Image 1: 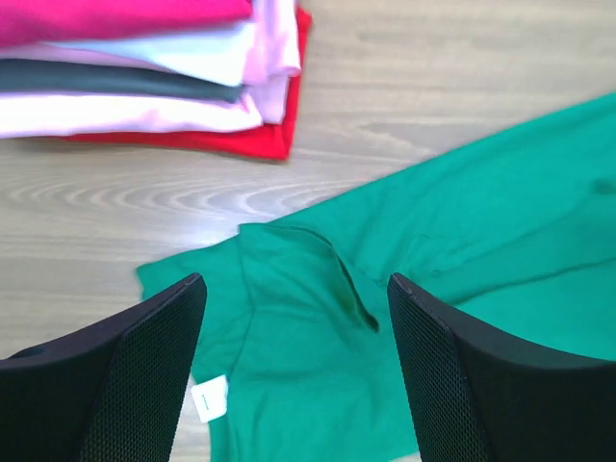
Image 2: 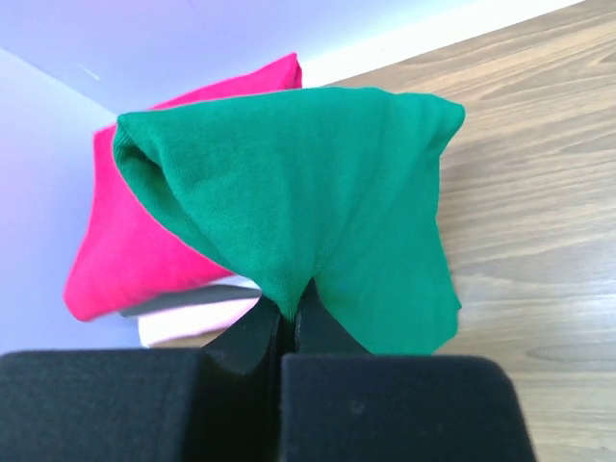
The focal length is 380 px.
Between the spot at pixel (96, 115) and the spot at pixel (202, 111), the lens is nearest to the spot at pixel (202, 111).
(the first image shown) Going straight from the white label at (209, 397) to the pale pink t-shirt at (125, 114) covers 9.6 in.
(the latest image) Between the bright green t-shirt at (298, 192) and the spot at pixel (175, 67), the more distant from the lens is the spot at pixel (175, 67).
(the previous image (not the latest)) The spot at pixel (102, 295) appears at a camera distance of 13.2 in.
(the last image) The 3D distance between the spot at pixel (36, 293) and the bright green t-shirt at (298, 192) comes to 16.7 in.
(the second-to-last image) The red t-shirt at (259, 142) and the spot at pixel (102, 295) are 7.7 in apart.
